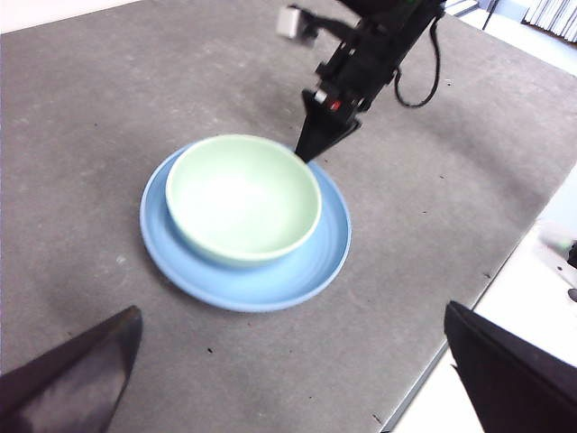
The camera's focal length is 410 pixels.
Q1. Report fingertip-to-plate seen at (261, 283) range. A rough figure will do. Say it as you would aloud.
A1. eleven inches

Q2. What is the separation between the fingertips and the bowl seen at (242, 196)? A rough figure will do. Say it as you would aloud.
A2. thirteen inches

